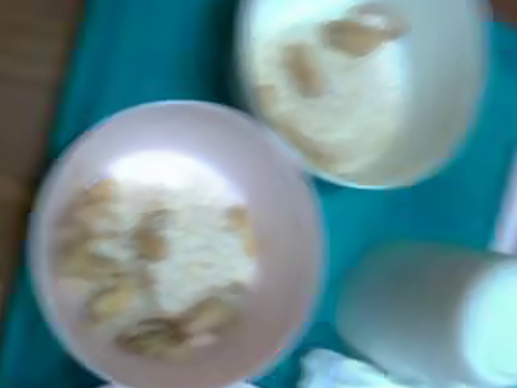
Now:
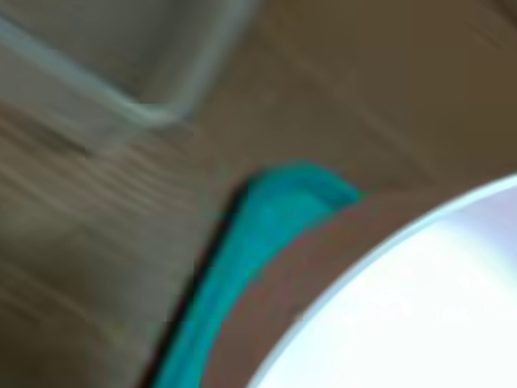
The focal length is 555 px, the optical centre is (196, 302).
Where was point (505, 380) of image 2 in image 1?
out of view
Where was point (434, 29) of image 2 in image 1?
out of view
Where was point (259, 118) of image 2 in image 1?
out of view
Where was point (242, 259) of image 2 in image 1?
[123, 41]
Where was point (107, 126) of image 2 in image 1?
out of view
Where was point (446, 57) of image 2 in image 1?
out of view
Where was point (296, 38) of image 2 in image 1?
out of view
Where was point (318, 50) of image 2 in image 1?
out of view
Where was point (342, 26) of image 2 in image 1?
out of view
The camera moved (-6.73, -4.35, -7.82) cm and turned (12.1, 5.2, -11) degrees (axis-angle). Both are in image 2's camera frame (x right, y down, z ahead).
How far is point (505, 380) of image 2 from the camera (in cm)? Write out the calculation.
Match in image 1: out of view, so can't triangulate
Depth ≈ 14.2 cm
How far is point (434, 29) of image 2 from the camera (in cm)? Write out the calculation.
Match in image 1: out of view, so can't triangulate
Depth ≈ 41.9 cm
